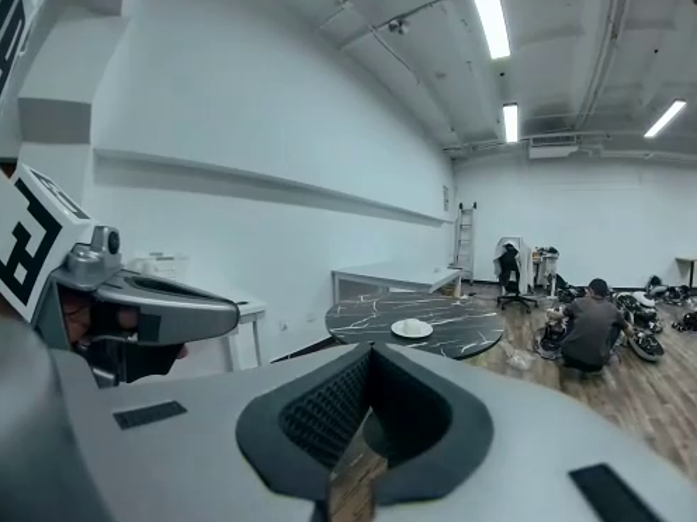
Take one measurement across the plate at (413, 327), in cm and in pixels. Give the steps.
Real size ≈ 15.5 cm
Edges: (391, 329), (432, 329)
Apparent size = 432 - 391 = 41 px
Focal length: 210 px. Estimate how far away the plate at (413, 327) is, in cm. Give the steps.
Distance from the camera = focal length · real size / apparent size = 210 · 15.5 / 41 = 79.4 cm
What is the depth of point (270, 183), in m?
1.462
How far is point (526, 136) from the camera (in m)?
3.290
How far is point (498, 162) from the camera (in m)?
4.302
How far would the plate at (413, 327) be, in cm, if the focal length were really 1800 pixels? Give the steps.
Distance from the camera = focal length · real size / apparent size = 1800 · 15.5 / 41 = 680.5 cm
